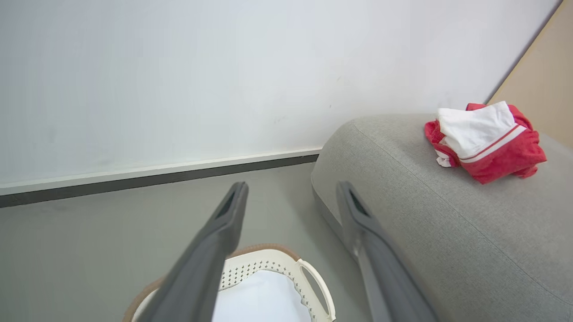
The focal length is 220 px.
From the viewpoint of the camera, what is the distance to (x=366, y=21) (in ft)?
2.06

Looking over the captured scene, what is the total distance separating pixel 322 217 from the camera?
718 millimetres

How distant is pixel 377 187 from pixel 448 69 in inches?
34.36

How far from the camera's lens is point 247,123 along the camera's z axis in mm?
676

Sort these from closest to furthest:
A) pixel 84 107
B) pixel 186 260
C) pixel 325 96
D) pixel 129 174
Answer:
pixel 186 260, pixel 84 107, pixel 129 174, pixel 325 96

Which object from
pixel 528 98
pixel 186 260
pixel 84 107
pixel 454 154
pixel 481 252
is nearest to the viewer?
pixel 186 260

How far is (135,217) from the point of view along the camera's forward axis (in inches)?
22.35

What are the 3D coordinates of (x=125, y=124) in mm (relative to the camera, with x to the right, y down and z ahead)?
(-392, -110, 521)

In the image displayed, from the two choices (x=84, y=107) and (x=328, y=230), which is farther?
(x=328, y=230)

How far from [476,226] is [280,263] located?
35.5 cm

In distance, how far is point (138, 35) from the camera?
1.398ft

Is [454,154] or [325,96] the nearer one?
[454,154]

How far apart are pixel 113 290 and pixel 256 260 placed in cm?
30.3

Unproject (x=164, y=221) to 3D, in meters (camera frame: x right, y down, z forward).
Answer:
(-0.327, 0.138, 0.582)

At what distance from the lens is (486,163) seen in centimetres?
36.4

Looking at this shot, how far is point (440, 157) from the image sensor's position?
1.413 ft

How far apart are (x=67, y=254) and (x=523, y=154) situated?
2.947 ft

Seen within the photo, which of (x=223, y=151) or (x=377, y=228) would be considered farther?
(x=223, y=151)

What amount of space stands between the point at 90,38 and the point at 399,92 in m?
0.99

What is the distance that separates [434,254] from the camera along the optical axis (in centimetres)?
37.2

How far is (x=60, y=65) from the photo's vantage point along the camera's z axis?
0.40m

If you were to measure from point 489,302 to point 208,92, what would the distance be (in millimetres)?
696

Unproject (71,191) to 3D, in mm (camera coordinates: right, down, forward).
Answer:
(-567, 57, 554)
